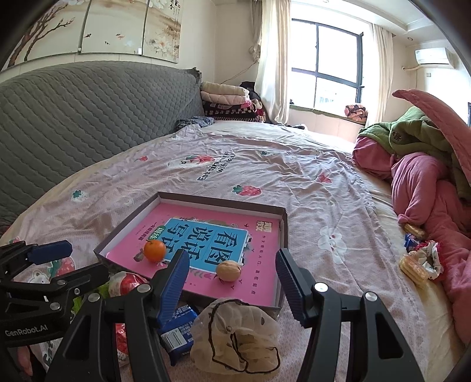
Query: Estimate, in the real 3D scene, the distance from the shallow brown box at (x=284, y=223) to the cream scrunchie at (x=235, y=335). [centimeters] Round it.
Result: 23 centimeters
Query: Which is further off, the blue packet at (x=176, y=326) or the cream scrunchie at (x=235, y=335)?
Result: The blue packet
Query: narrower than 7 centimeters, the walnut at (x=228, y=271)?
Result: Yep
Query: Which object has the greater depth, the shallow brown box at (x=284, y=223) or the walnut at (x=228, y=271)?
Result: The shallow brown box
